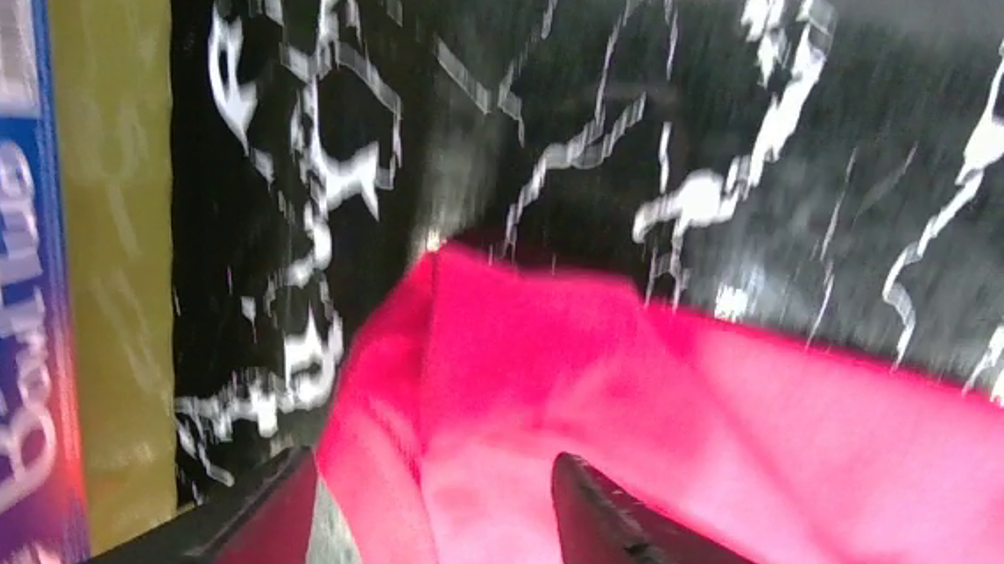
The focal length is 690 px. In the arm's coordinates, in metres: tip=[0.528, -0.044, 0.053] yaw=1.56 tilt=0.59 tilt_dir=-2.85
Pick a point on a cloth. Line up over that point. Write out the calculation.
Cloth: pixel (837, 469)
Going straight down, the gripper lands at: (452, 431)
Offset right in the image: about 0.091 m
Offset up in the image: about -0.004 m
Image right, in the arm's axes = (cos(yaw), sin(yaw)) = (cos(1.56), sin(1.56)) = (0.011, 1.000)
Image up, in the arm's axes = (-sin(yaw), cos(yaw)) = (-1.000, 0.011)
Move = offset right * image right + offset up * image up = 0.091 * (0.011, 1.000) + (-0.004) * (-1.000, 0.011) = (0.005, 0.091) m
Goal = tip + move = (0.528, -0.044) + (0.005, 0.091) = (0.533, 0.047) m
Length of the move = sqrt(0.005^2 + 0.091^2) = 0.091 m
Lined up to begin with (within 0.02 m)? 0.091 >= 0.02, so no
